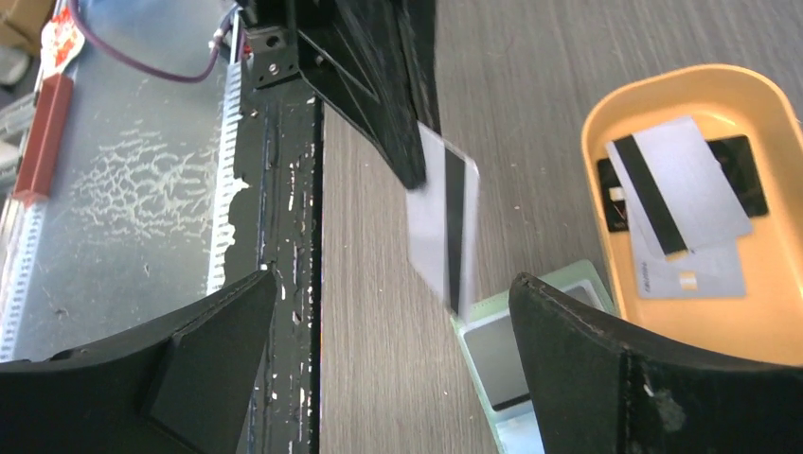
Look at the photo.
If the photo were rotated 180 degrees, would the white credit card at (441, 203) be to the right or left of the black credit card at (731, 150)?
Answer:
Right.
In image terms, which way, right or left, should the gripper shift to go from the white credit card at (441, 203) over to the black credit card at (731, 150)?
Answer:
Right.
